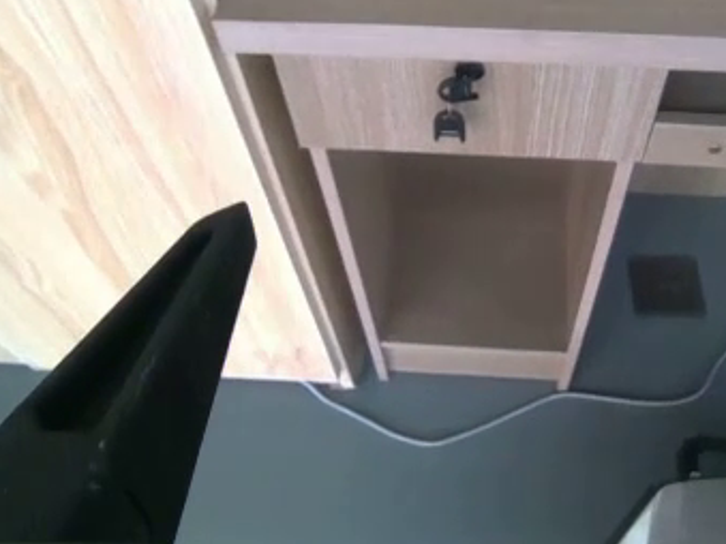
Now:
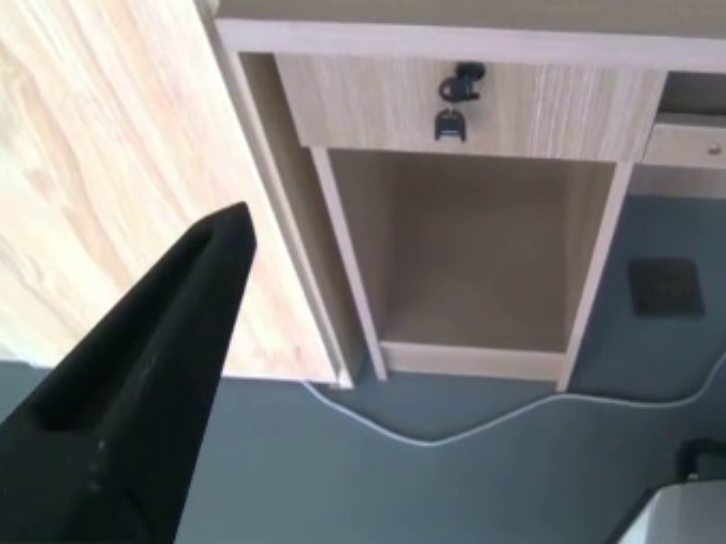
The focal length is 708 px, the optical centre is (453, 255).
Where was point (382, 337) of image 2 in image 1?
[383, 337]
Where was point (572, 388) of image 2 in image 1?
[574, 387]
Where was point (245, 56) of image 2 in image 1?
[243, 58]
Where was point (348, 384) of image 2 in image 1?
[349, 384]
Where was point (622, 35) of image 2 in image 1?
[621, 34]
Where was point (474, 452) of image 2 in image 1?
[476, 452]
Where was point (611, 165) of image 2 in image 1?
[611, 165]
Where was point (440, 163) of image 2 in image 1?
[439, 164]
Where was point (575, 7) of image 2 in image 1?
[574, 6]
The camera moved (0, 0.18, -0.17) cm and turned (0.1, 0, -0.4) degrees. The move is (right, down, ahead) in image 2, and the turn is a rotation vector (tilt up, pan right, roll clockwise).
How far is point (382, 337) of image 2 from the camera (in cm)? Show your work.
Match in image 1: (383, 337)
Lens distortion: small
With the camera's turn undone = (383, 337) rotated by (-0.1, 0, 0.4) degrees = (382, 338)
Disparity in y = 338 - 337 = 1 px, too small to triangulate
Depth ≈ 98.1 cm
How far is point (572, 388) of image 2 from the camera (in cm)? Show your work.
Match in image 1: (574, 387)
Lens distortion: small
With the camera's turn undone = (574, 387) rotated by (-0.1, 0, 0.4) degrees = (573, 389)
Disparity in x = 573 - 572 = 1 px, too small to triangulate
Depth ≈ 107.6 cm
